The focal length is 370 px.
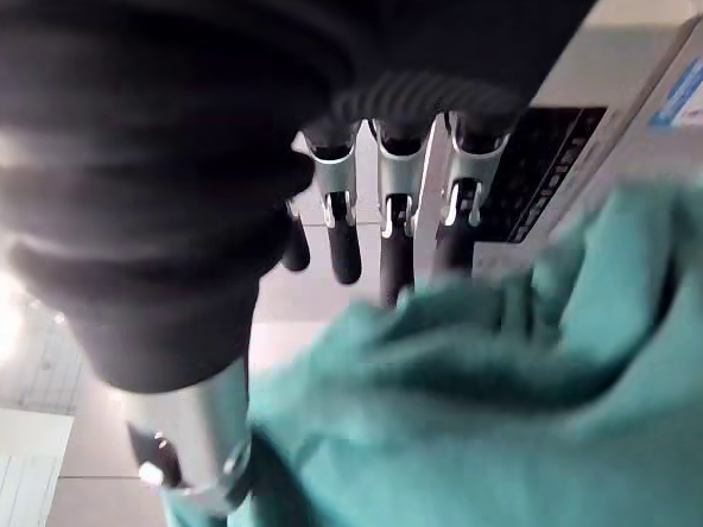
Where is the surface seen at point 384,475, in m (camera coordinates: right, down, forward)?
(0.008, 0.052, 0.090)

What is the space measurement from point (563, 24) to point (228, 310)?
3.09 inches

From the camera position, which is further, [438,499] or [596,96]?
[596,96]

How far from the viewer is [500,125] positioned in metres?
0.122

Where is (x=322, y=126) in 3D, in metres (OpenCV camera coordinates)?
(-0.009, -0.044, 0.123)

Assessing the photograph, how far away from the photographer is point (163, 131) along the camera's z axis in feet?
0.164

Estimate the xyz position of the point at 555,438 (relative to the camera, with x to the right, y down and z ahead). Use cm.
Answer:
(4.6, 4.0, 8.6)

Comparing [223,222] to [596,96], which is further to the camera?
[596,96]

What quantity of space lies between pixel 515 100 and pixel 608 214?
0.043 metres

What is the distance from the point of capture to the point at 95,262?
58 millimetres

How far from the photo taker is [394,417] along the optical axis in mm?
93

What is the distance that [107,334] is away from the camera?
0.216 ft

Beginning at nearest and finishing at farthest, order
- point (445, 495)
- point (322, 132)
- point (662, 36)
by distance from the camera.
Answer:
point (445, 495), point (322, 132), point (662, 36)

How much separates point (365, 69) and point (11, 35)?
0.048 meters

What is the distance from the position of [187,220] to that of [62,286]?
0.023 m

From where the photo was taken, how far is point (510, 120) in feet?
0.391

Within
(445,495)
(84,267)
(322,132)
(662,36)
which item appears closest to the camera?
(84,267)

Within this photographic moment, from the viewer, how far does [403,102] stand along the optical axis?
0.255ft

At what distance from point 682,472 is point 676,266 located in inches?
1.87

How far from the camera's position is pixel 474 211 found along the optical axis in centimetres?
16.2

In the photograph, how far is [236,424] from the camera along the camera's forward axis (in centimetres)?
8.8

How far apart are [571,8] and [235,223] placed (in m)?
0.066

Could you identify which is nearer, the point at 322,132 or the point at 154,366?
the point at 154,366
